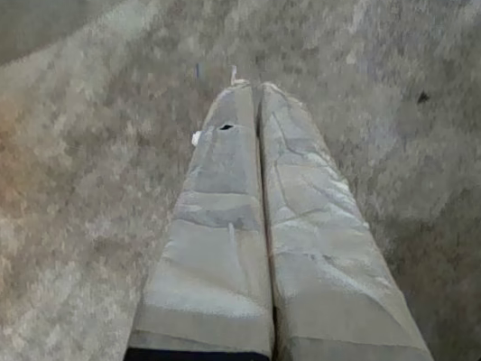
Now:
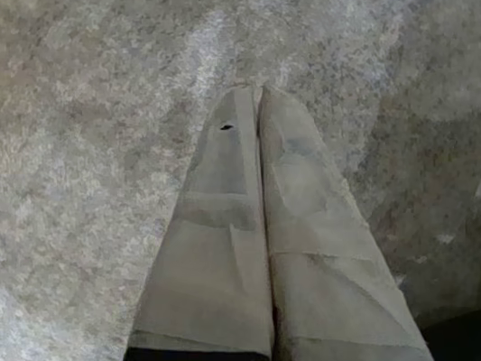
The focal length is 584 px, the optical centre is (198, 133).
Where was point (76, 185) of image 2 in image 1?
[99, 310]
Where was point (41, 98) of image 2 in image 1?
[73, 236]
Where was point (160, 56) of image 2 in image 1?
[168, 197]
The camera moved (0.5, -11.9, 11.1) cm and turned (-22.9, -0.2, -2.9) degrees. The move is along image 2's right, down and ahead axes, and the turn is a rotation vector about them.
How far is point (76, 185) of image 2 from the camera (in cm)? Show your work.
In image 1: (99, 310)
Lens distortion: small
With the camera's turn undone = (99, 310) rotated by (22.9, 0.2, 2.9) degrees = (102, 66)
Disparity in y = 66 − 185 = -119 px
Pixels from centre = 66 − 133 = -67 px
Depth = (focal length × move down − pixels from centre × move ahead) / disparity = (584 × (-11.9) − (-67) × 11.1) / (-119) = (-6949.6 − (-743.7)) / (-119) = -6205.9 / (-119) = 52.2 cm
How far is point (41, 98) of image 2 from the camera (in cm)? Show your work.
In image 1: (73, 236)
Lens distortion: small
With the camera's turn undone = (73, 236) rotated by (22.9, 0.2, 2.9) degrees = (75, -7)
Disparity in y = -7 − 98 = -105 px
Pixels from centre = -7 − 133 = -140 px
Depth = (focal length × move down − pixels from centre × move ahead) / disparity = (584 × (-11.9) − (-140) × 11.1) / (-105) = (-6949.6 − (-1554)) / (-105) = -5395.6 / (-105) = 51.4 cm
